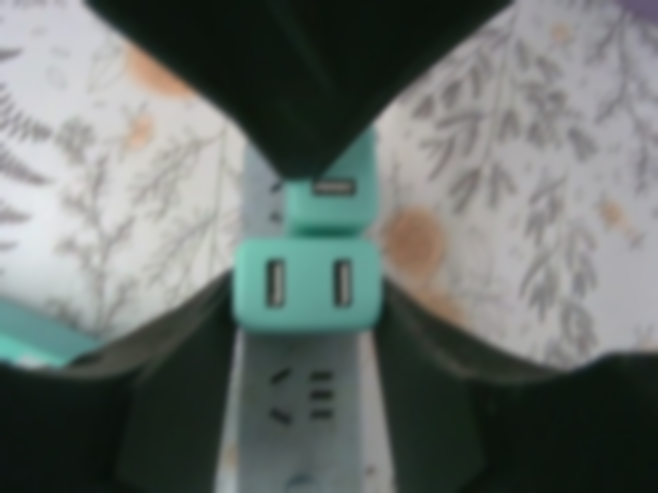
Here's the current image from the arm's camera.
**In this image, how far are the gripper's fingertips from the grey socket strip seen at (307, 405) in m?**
0.043

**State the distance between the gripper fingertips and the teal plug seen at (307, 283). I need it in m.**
0.035

